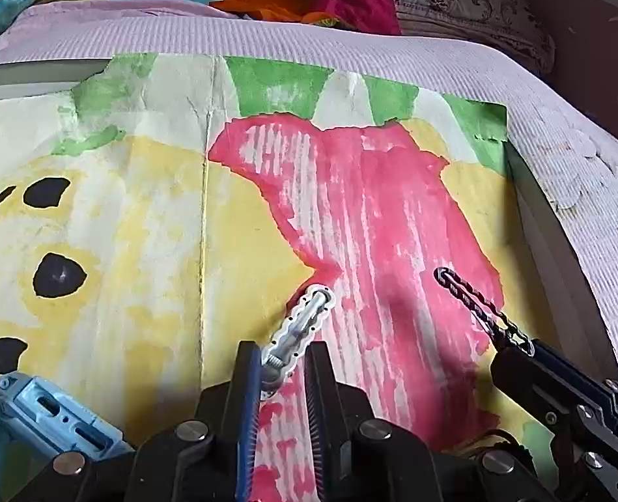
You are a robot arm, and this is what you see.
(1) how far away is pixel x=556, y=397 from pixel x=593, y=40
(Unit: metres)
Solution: ~1.216 m
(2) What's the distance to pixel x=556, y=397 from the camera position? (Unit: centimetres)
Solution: Its depth is about 12.3 cm.
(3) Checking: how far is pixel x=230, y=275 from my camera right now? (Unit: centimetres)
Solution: It's about 16.0 cm away.
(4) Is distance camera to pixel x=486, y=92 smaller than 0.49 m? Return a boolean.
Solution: True
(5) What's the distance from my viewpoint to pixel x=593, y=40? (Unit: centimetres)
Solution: It's 82.4 cm away.
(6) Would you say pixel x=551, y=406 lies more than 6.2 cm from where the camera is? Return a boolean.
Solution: True
